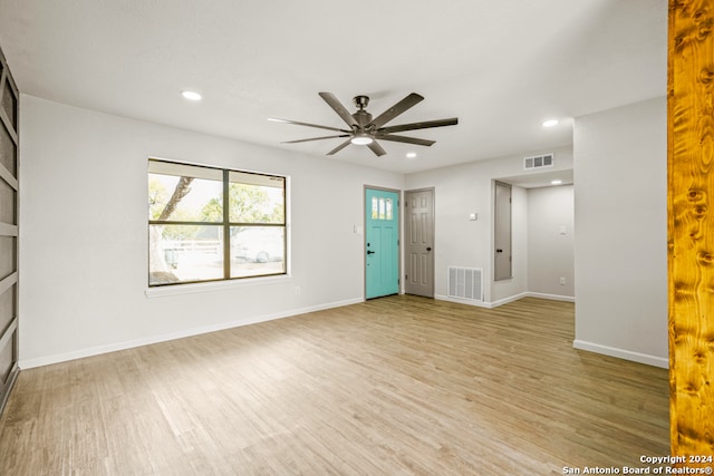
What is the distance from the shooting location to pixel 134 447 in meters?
1.89

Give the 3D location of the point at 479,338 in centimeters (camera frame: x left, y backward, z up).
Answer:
(-154, -387, -127)

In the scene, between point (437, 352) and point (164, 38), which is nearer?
point (164, 38)

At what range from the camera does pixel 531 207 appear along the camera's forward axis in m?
6.66

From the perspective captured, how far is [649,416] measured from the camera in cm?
217

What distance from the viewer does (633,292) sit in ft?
10.6

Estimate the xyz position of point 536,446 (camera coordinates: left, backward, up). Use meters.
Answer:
(-1.09, -1.87, -1.27)

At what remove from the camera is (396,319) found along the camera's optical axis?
15.6 ft

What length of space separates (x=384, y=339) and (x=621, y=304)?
2617 millimetres

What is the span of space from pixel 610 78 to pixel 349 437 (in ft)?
11.8

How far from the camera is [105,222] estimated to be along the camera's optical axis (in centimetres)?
344

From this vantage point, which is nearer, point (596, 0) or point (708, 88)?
point (708, 88)

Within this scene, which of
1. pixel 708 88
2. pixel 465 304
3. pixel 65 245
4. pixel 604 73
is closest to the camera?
pixel 708 88

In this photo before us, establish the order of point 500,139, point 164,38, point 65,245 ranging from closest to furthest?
point 164,38, point 65,245, point 500,139

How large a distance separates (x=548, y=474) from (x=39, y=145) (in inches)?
196

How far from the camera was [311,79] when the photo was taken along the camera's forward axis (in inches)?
106

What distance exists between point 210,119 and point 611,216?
4.68 m

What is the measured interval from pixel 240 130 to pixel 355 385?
11.1ft

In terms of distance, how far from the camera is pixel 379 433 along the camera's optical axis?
6.61ft

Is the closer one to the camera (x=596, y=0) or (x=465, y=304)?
(x=596, y=0)

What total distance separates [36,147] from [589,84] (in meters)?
5.37

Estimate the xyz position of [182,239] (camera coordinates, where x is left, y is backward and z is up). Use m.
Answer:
(2.30, -4.04, -0.01)

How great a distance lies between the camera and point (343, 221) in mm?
5738
